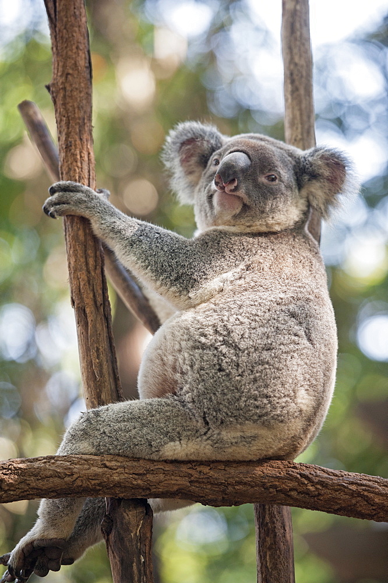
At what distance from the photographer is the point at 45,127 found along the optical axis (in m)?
3.77

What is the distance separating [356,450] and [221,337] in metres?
6.46

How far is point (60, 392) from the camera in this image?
28.2 ft

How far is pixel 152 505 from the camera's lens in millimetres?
3219

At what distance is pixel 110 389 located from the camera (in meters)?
2.90

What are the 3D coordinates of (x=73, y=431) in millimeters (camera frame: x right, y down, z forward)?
(-583, 673, 2553)

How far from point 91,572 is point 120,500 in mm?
5140

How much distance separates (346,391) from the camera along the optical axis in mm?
8055

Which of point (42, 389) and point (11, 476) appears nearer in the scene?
point (11, 476)

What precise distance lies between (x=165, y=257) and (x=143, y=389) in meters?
0.75

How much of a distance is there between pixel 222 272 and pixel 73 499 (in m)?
1.43

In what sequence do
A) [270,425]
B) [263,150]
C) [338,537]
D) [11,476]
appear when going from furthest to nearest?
[338,537], [263,150], [270,425], [11,476]

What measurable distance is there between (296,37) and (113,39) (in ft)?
16.8

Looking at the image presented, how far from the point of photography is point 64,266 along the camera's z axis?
835 cm

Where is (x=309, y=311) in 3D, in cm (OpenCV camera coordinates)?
(63, 11, 291)

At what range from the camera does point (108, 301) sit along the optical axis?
9.78ft

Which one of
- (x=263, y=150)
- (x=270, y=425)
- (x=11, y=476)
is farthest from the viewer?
(x=263, y=150)

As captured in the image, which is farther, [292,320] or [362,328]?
[362,328]

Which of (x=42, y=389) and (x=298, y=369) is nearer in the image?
(x=298, y=369)

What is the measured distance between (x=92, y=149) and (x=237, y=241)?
3.42 feet

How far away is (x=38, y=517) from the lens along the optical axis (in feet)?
8.90

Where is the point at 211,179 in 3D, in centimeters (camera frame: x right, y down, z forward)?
(12, -76, 359)

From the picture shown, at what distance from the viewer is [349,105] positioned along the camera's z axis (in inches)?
352
